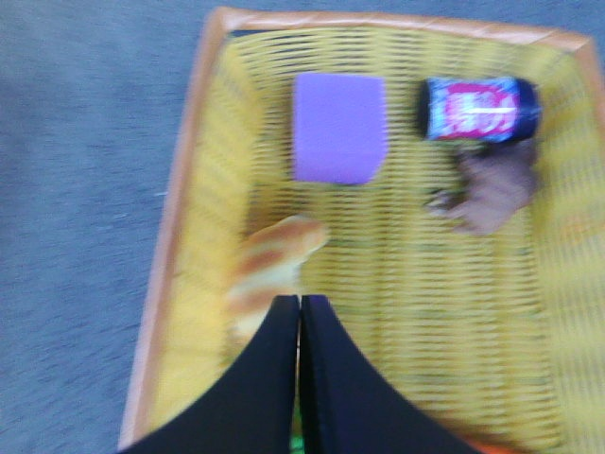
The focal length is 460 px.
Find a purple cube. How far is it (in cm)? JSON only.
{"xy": [341, 147], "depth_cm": 30.8}
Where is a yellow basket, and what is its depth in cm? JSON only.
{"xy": [482, 326], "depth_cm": 32.3}
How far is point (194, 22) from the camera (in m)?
0.423
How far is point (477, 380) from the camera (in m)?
0.310
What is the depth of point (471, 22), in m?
0.349
